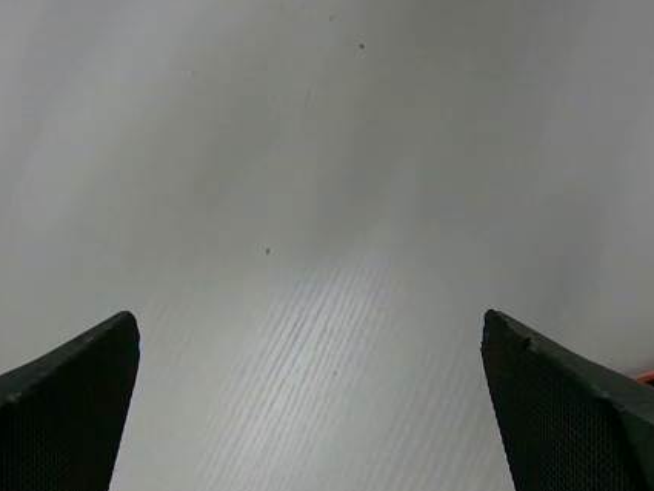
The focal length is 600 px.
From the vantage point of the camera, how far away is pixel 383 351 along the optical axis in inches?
13.16

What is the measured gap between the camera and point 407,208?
343 millimetres

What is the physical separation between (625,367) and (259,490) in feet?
0.682

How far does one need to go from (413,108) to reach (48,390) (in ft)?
0.949

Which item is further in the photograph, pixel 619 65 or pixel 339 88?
pixel 339 88

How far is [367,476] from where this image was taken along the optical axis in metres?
0.327

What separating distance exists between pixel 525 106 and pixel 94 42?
303 millimetres

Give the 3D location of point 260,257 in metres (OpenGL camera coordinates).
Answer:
(-0.040, -0.007, -0.365)

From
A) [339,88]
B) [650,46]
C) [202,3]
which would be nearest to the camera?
[650,46]

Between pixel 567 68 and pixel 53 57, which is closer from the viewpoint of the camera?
pixel 567 68

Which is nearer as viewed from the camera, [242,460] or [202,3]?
[242,460]

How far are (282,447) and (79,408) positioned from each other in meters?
0.248

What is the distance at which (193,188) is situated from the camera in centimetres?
38.6

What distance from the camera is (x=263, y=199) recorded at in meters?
0.370

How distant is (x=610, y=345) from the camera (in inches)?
11.87

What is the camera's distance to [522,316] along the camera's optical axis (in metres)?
0.316

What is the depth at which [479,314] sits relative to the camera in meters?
0.322

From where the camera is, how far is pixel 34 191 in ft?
1.392

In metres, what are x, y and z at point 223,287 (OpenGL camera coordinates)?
(-0.064, -0.025, -0.369)

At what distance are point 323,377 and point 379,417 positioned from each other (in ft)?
0.125

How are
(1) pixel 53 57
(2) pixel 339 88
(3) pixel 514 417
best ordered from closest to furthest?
1. (3) pixel 514 417
2. (2) pixel 339 88
3. (1) pixel 53 57

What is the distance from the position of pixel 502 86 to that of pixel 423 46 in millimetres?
53

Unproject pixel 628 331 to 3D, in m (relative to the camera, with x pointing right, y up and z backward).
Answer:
(0.150, -0.043, -0.300)
